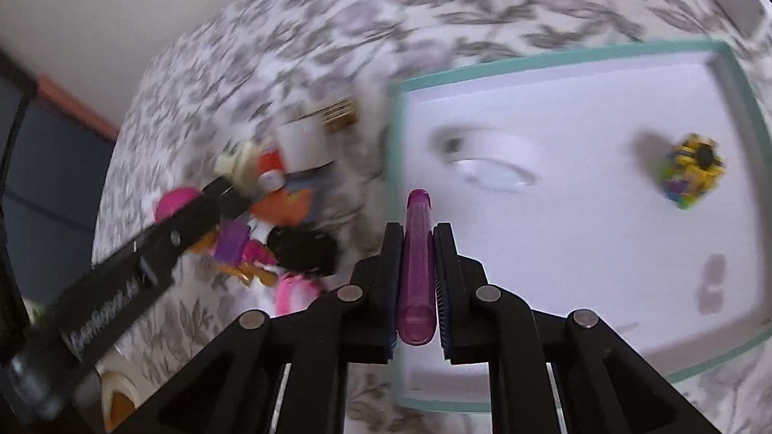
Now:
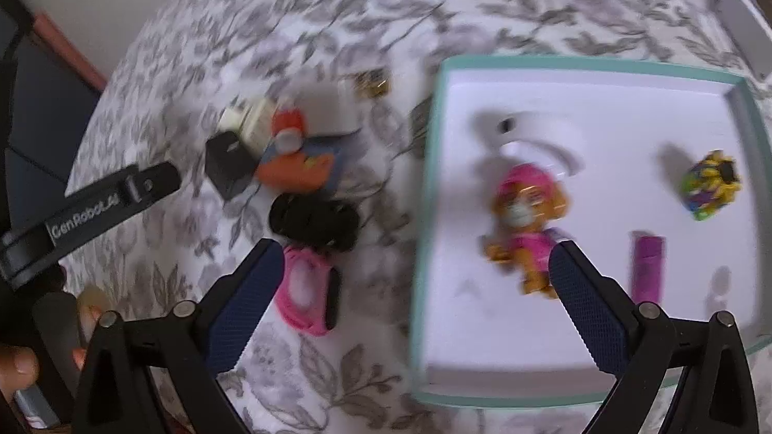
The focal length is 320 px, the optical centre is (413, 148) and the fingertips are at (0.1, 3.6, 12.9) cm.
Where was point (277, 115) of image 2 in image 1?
[262, 156]
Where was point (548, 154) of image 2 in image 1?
[501, 168]
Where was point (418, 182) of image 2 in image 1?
[385, 207]
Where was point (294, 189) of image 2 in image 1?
[282, 223]
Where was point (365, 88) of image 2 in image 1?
[334, 120]
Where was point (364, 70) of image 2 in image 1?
[334, 101]
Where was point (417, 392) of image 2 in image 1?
[400, 398]
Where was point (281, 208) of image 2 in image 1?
[273, 242]
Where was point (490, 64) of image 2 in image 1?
[442, 81]
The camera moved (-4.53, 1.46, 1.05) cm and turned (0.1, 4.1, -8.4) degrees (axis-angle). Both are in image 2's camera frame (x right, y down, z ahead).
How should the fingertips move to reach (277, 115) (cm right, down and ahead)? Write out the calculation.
Match in image 1: (262, 156)
Lens distortion: too large to triangulate
Estimated depth ≈ 24.8 cm
Right of the camera ≈ -11.4 cm
Down from the camera ≈ -2.8 cm
From the fingertips = (right, down, depth) - fingertips = (-11.4, -2.8, 24.8) - (0.1, 3.6, 12.9) = (-11.5, -6.4, 11.9) cm
Between the fingers? no
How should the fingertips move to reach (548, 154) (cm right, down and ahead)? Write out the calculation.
Match in image 1: (501, 168)
Lens distortion: too large to triangulate
Estimated depth ≈ 19.8 cm
Right of the camera ≈ 8.9 cm
Down from the camera ≈ 0.4 cm
From the fingertips = (right, down, depth) - fingertips = (8.9, 0.4, 19.8) - (0.1, 3.6, 12.9) = (8.8, -3.2, 6.9) cm
Between the fingers? no
